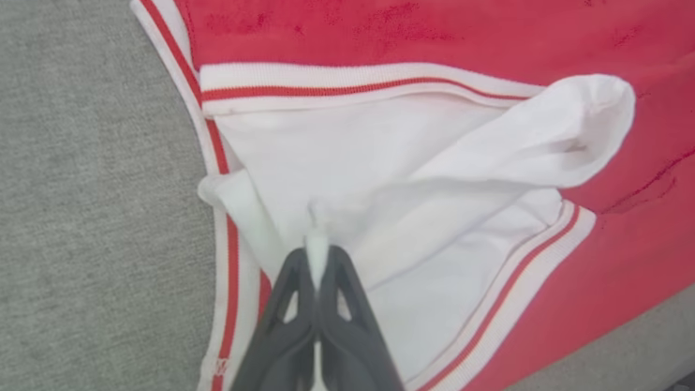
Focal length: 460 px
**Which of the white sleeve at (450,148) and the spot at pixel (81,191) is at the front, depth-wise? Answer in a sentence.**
Depth-wise, of the white sleeve at (450,148) and the spot at pixel (81,191), the nearer is the spot at pixel (81,191).

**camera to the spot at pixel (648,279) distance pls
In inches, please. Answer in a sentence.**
The distance from the camera to the spot at pixel (648,279) is 8.6 inches.

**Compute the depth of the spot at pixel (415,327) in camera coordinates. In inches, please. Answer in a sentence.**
In camera coordinates, the spot at pixel (415,327) has a depth of 6.9 inches.

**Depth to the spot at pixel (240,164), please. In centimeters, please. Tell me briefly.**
The spot at pixel (240,164) sits 17.2 centimeters from the camera.

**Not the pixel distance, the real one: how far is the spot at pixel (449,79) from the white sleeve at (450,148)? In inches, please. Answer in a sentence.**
From the spot at pixel (449,79) to the white sleeve at (450,148) it is 1.4 inches.

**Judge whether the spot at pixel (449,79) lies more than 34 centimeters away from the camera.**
nope

